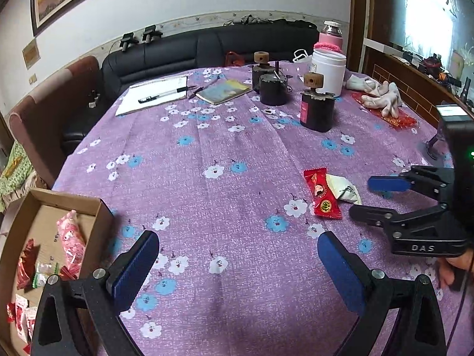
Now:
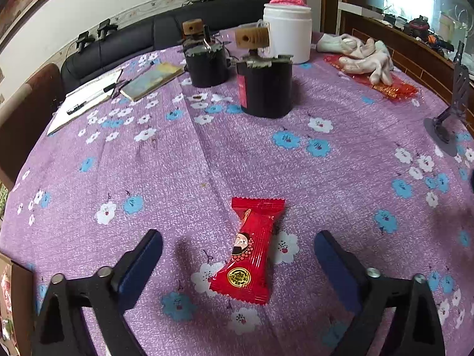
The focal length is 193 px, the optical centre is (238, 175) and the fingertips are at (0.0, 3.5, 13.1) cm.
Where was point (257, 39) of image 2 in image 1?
[318, 82]
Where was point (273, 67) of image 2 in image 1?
[325, 101]
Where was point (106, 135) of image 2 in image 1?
[196, 124]
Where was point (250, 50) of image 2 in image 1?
[312, 88]
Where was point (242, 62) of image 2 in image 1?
[307, 95]
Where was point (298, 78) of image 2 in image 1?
[335, 109]
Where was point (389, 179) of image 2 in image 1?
[387, 172]
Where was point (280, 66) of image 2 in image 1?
[328, 101]
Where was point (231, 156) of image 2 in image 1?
[300, 148]
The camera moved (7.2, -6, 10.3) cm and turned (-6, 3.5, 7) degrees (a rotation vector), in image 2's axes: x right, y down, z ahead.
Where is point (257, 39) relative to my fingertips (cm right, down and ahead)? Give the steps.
Match in image 1: (318, 82)
Lens distortion: too large to triangulate
Estimated depth ≈ 14.8 cm
Right of the camera ≈ 1.8 cm
Down from the camera ≈ -12.8 cm
Offset = (right, down, depth) − fingertips = (1.8, -12.8, 14.8) − (0.0, 3.5, 13.1) = (1.8, -16.3, 1.7) cm
If I closed now, would that point be between the fingertips? no
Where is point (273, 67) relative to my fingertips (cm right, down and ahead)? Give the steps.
Match in image 1: (325, 101)
Lens distortion: too large to triangulate
Estimated depth ≈ 15.3 cm
Right of the camera ≈ 3.2 cm
Down from the camera ≈ -9.8 cm
Offset = (right, down, depth) − fingertips = (3.2, -9.8, 15.3) − (0.0, 3.5, 13.1) = (3.2, -13.3, 2.2) cm
If I closed now, would that point be between the fingertips? no
